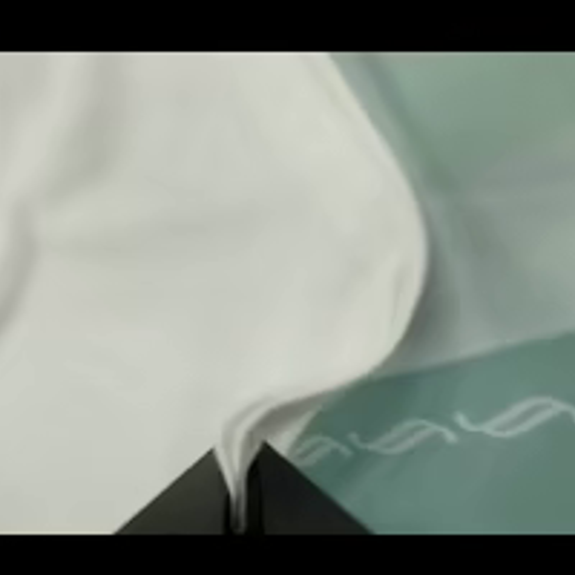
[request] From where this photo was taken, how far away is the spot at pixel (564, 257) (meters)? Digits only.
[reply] 0.167
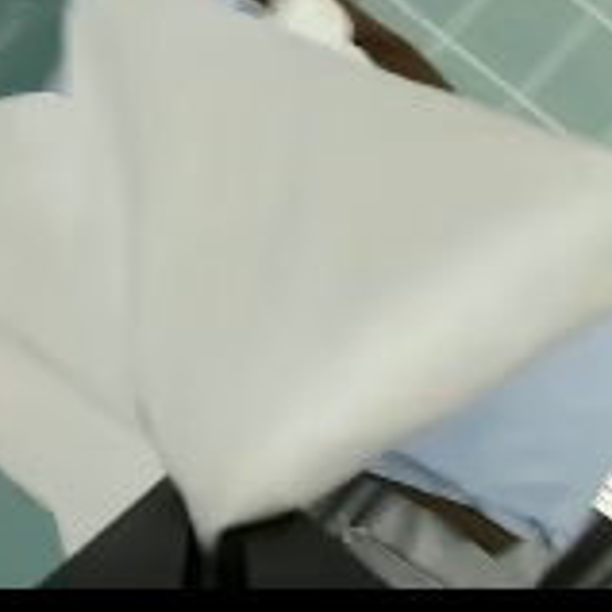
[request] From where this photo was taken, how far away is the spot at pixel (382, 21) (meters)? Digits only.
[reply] 0.473
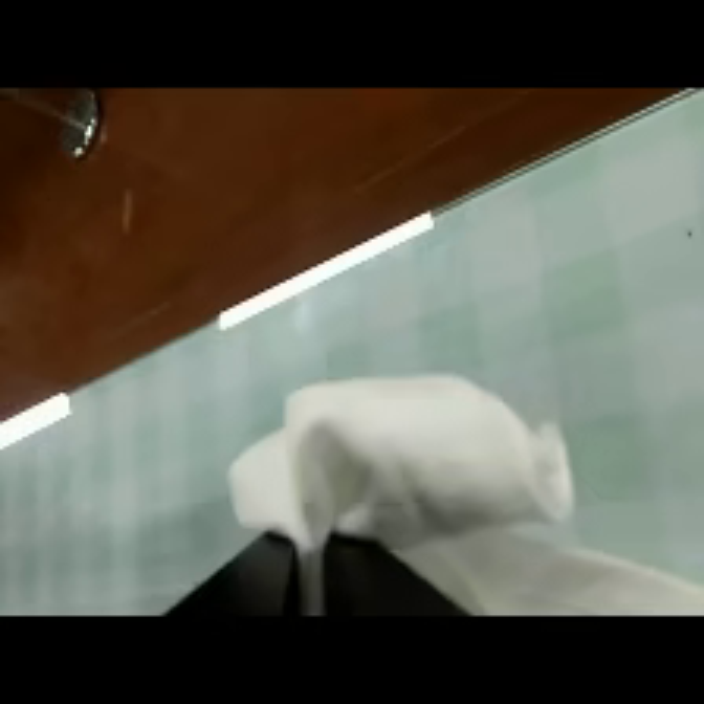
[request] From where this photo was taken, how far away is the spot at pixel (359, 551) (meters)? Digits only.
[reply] 0.164
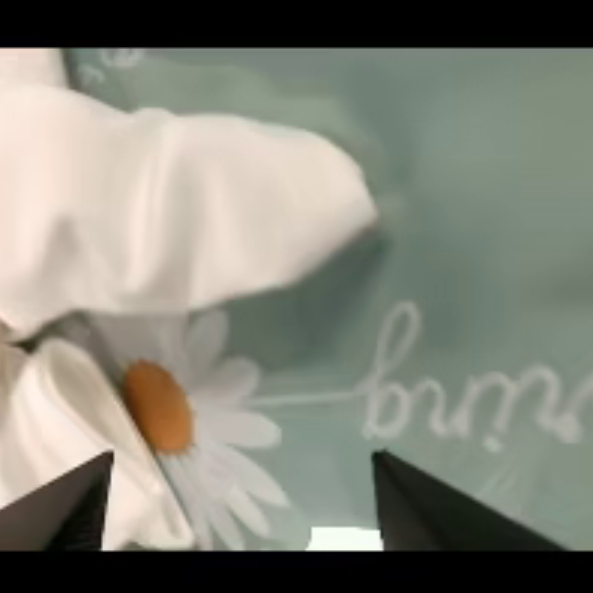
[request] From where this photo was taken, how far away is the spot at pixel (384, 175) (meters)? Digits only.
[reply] 0.186
